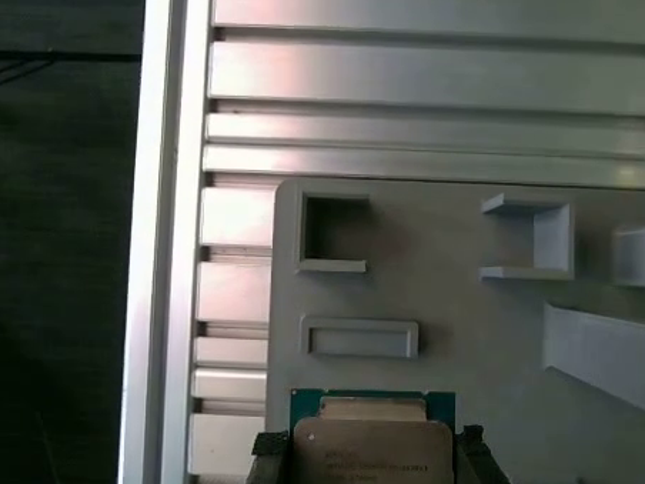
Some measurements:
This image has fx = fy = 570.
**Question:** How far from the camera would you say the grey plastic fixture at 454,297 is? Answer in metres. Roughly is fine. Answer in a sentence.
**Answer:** The camera's distance to the grey plastic fixture at 454,297 comes out to 0.29 metres.

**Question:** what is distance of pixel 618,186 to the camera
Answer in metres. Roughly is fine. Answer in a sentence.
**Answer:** Measured from the camera, pixel 618,186 is 0.30 metres away.

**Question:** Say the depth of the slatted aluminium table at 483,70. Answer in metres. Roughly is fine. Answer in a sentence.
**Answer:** The distance from the camera to the slatted aluminium table at 483,70 is 0.30 metres.

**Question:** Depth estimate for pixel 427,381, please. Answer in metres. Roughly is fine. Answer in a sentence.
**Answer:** The depth of pixel 427,381 is 0.29 metres.

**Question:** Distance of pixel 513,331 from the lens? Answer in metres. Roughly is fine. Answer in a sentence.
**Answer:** The depth at pixel 513,331 is 0.29 metres.

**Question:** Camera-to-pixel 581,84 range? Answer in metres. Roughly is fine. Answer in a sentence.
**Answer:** From the lens, pixel 581,84 is about 0.30 metres away.

